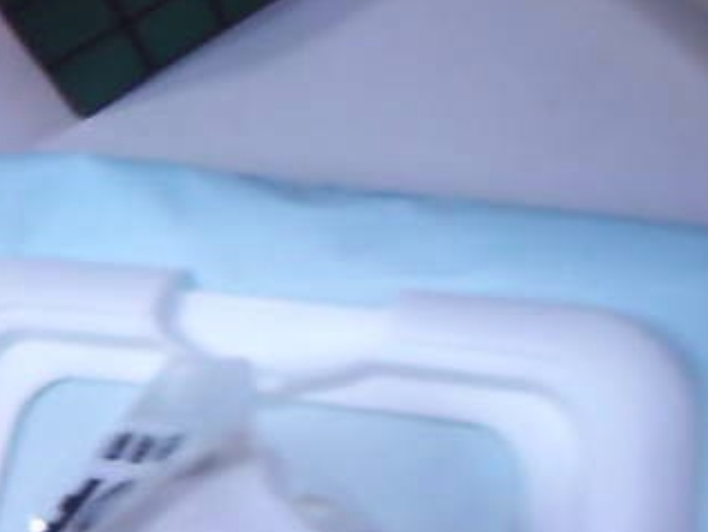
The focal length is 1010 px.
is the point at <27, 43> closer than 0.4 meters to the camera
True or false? true
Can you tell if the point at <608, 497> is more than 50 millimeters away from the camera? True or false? true
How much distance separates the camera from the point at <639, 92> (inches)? About 8.4 inches from the camera.
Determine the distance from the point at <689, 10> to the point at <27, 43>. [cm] roughly 14.0 centimeters
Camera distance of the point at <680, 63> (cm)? 21.5 centimeters.
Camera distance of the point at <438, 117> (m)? Its depth is about 0.217 meters.
